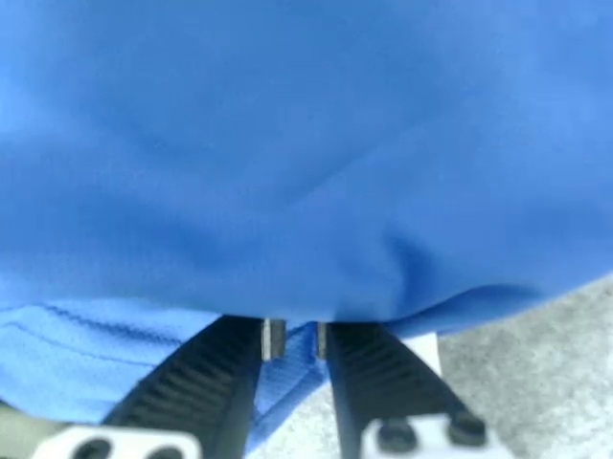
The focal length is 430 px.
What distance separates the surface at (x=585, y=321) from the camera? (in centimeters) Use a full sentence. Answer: In camera coordinates, the surface at (x=585, y=321) has a depth of 12.8cm.
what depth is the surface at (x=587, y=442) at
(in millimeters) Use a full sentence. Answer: Seen from the camera, the surface at (x=587, y=442) lies at a depth of 159mm.
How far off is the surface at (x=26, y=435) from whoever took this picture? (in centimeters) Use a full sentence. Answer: In camera coordinates, the surface at (x=26, y=435) has a depth of 13.4cm.
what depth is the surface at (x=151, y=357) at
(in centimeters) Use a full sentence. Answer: From where the picture was taken, the surface at (x=151, y=357) is about 12.2cm away.
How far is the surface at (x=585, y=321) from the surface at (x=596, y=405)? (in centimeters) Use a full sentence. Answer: The estimated distance from the surface at (x=596, y=405) to the surface at (x=585, y=321) is 4.3cm.
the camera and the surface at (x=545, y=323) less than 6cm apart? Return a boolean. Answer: false
